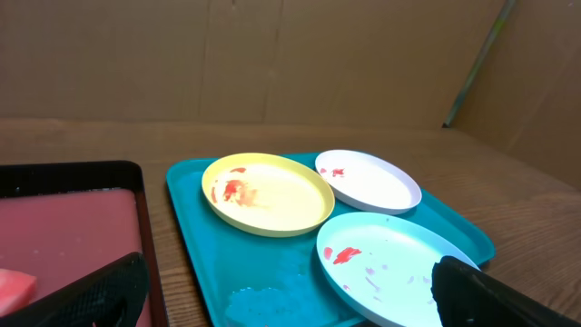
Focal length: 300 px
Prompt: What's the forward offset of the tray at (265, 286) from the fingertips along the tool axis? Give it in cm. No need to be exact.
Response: 14 cm.

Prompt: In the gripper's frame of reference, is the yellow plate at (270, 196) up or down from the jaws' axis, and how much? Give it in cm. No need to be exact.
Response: Down 15 cm.

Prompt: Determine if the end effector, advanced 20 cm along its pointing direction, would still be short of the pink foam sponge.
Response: No.

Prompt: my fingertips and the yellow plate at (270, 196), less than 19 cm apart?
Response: No.

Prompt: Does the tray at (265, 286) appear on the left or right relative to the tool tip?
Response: Left.

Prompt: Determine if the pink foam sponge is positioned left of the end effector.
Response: Yes.

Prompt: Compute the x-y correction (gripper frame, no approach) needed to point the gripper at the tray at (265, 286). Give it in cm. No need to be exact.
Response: Left 3 cm and down 16 cm.

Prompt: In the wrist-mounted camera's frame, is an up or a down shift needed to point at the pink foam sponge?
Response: Down.

